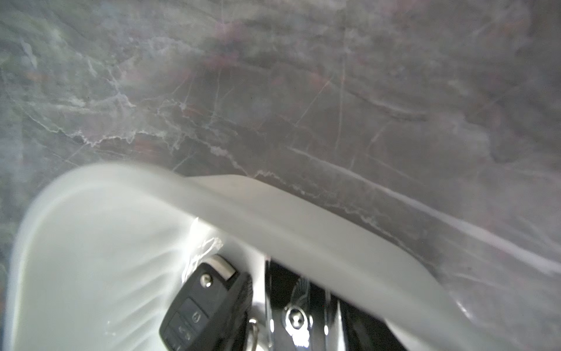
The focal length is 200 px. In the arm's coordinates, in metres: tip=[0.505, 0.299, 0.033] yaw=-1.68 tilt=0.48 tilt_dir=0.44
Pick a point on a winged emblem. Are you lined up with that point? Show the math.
Winged emblem: at (299, 313)
Going straight down, the gripper lands at: (288, 283)
Error right in the picture ≈ 0.007 m
Error up in the picture ≈ -0.007 m
Picture right, in the arm's axes = (cos(yaw), sin(yaw)) = (cos(-1.68), sin(-1.68)) = (-0.109, -0.994)
Picture up, in the arm's axes = (-sin(yaw), cos(yaw)) = (0.994, -0.109)
Move = error right × picture right + error up × picture up = 0.007 × (-0.109, -0.994) + (-0.007) × (0.994, -0.109) = (-0.008, -0.006) m
New position = tip + move = (0.505, 0.299) + (-0.008, -0.006) = (0.497, 0.293) m
Distance to move = √((-0.008)² + (-0.006)²) = 0.010 m
Lined up (within 0.02 m)? 0.010 < 0.02, so yes
